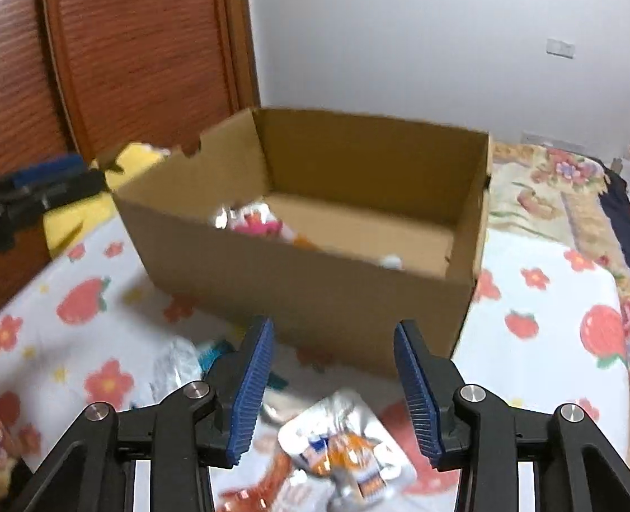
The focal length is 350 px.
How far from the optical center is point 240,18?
181.8 centimetres

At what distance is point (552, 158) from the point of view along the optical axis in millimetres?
1050

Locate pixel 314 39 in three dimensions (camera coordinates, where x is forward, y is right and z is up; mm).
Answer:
(1908, -22, 1391)

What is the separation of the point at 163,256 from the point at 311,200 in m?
0.234

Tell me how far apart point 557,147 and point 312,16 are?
1.761 metres

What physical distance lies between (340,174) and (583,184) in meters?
1.073

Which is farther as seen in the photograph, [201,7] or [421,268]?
[201,7]

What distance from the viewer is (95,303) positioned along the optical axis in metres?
0.341

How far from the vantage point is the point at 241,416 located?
0.075m

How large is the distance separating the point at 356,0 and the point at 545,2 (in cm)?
112.6

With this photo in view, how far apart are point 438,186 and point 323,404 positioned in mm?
274

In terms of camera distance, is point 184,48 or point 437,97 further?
point 437,97

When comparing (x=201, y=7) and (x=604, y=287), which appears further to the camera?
(x=201, y=7)

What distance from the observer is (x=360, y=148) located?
0.394 m

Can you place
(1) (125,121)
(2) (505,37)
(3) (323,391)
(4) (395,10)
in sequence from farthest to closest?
(4) (395,10), (2) (505,37), (1) (125,121), (3) (323,391)

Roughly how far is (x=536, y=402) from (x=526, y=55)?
200.9 centimetres

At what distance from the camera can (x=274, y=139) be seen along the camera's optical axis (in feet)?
1.453

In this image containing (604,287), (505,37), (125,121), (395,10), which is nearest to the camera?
(604,287)

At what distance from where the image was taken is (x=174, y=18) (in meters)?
0.869

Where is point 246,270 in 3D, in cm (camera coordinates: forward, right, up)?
(23.7, -4.8, -1.0)

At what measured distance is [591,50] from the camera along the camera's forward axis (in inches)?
46.96

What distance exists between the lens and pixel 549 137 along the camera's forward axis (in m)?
1.659

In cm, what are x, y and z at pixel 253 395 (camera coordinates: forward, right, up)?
(8.6, -1.7, -3.7)
